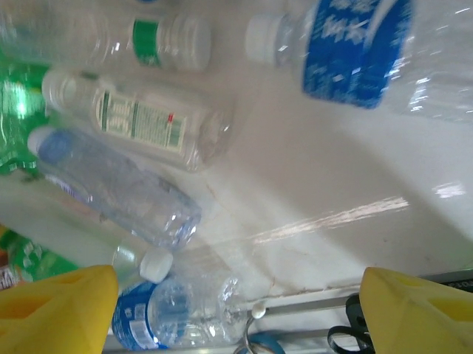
[request] For a loop over y counting up from 0 in top-left-origin pixel coordinates, which is reached first, the cap at pixel x=263, y=26 or the green bottle at pixel x=24, y=106?
[reply] the cap
[request] If the gripper always grabs whichever remaining object is closest to the camera, would it grab the cap at pixel x=263, y=26 earlier than the green bottle at pixel x=24, y=106?
[reply] yes
[request] Scanning upward from the bottom edge of the image, which of the green bottle at pixel x=24, y=106 or the cap at pixel x=263, y=26 do you hit first?
[reply] the green bottle
[request] With x increasing toward the image's left edge, which of the cap at pixel x=263, y=26 or the green bottle at pixel x=24, y=106 has the smaller x?
[reply] the cap
